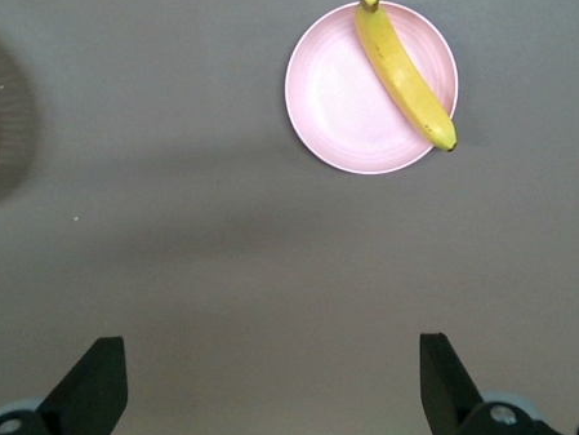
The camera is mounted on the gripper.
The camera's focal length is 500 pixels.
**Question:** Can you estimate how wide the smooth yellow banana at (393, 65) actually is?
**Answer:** 0.04 m

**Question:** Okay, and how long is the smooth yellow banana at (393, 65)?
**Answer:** 0.18 m

